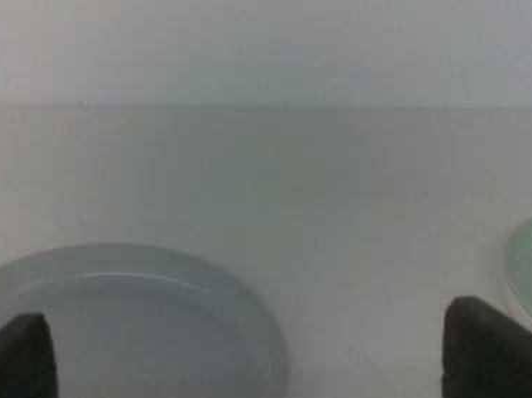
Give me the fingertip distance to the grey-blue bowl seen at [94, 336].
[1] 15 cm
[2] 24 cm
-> [2] 24 cm
